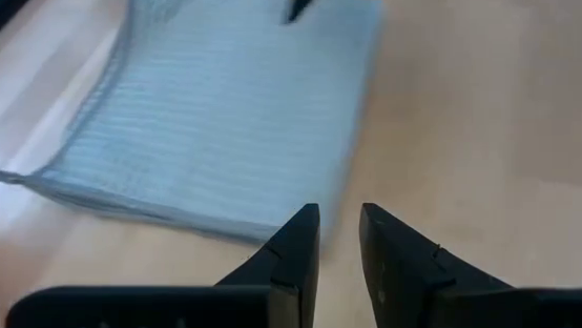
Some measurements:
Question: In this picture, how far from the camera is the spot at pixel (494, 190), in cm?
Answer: ~17.1 cm.

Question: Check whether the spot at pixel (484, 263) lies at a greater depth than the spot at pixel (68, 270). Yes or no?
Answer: No.

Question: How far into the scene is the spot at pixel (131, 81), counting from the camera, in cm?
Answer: ~28.6 cm.

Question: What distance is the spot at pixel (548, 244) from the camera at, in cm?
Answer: ~15.3 cm.

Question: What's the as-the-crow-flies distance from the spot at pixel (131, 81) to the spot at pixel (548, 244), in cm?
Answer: ~30.5 cm.

